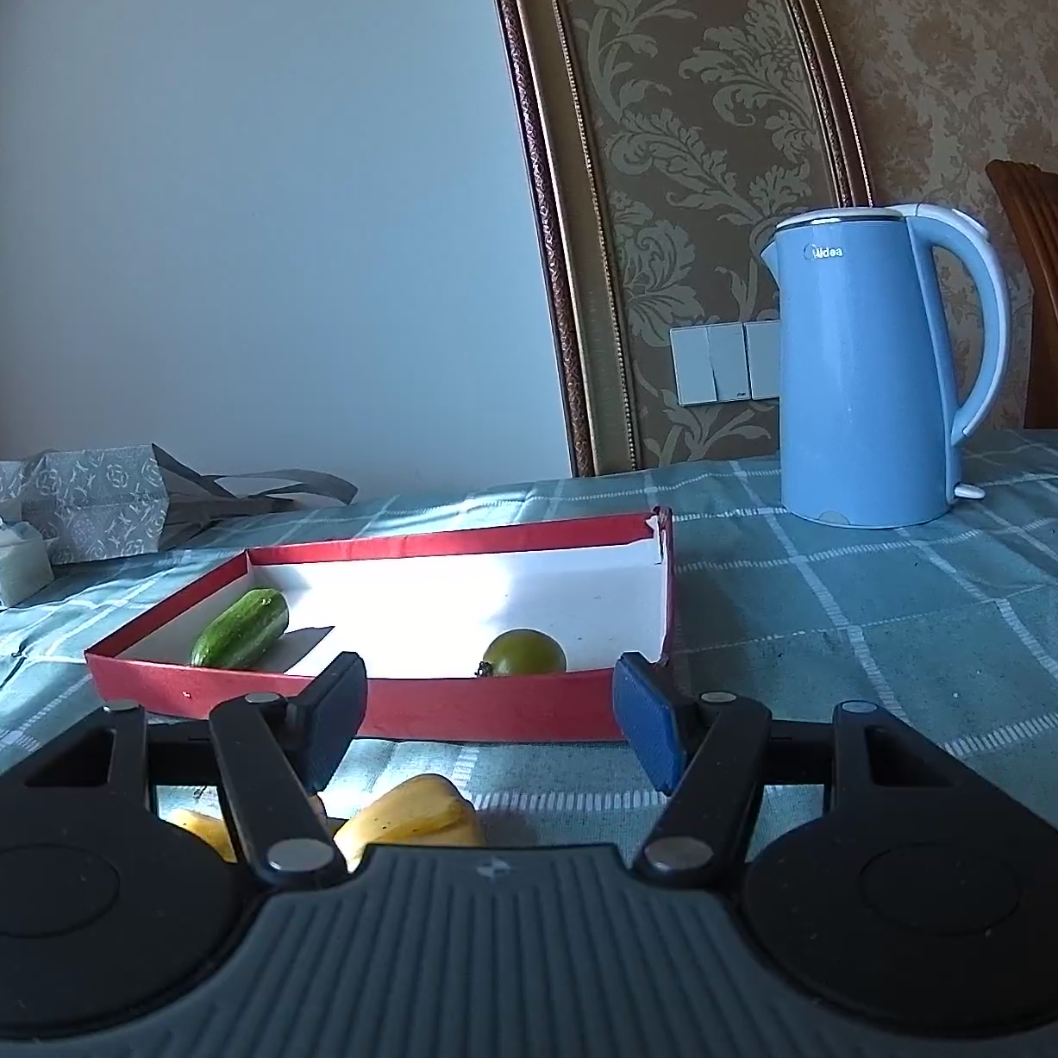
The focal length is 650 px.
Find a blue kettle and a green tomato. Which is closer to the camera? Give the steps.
Blue kettle: pixel (873, 421), depth: about 39.6 cm
Green tomato: pixel (518, 651), depth: about 26.8 cm
Depths: 26.8 < 39.6
Closer to the camera: green tomato
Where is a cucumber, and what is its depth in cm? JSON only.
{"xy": [240, 635], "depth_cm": 33.6}
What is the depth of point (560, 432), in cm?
76.9
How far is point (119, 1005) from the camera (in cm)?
3.2
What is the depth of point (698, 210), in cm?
65.5
